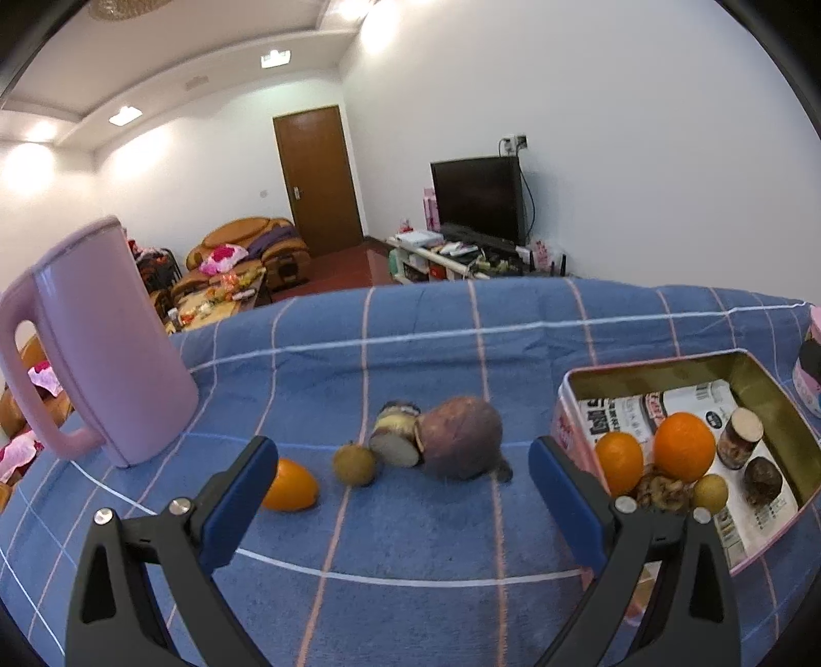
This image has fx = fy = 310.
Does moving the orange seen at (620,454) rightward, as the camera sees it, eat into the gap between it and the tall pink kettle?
No
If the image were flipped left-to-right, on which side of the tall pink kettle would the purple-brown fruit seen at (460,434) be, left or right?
Left
